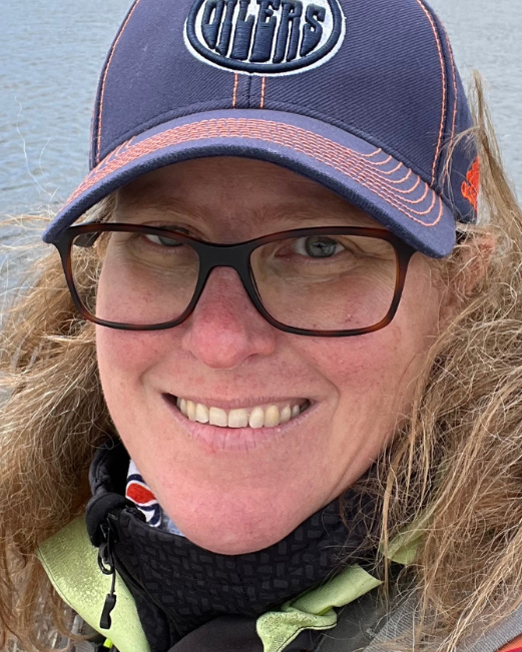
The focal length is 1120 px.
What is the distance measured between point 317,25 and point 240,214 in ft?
0.87

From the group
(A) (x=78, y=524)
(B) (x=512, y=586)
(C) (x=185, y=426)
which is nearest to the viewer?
(B) (x=512, y=586)

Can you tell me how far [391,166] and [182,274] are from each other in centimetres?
32

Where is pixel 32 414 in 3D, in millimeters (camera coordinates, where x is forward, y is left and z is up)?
(1949, 394, -151)

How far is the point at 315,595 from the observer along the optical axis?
4.59 ft

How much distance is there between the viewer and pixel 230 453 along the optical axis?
4.95 ft

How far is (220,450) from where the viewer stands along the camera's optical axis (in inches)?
59.7

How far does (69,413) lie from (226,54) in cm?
76

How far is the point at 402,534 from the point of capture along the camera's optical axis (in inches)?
55.5

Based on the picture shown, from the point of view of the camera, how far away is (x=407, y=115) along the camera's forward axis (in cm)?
146

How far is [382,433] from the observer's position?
1.49 metres

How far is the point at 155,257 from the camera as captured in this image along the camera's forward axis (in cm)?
154

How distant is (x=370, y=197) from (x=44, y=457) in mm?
843

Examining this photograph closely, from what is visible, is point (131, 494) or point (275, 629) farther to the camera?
point (131, 494)

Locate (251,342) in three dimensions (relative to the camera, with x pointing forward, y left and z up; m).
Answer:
(1.47, 0.01, -0.02)

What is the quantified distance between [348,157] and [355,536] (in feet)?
1.58

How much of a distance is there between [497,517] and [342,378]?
26 centimetres

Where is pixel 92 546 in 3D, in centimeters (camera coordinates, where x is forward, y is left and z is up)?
(182, 27, -35)

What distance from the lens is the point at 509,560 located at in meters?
1.27

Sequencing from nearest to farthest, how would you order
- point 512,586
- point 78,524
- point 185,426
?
point 512,586
point 185,426
point 78,524

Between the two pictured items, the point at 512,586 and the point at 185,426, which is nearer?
the point at 512,586

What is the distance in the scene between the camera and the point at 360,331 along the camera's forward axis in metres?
1.43

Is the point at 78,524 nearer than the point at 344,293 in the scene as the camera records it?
No
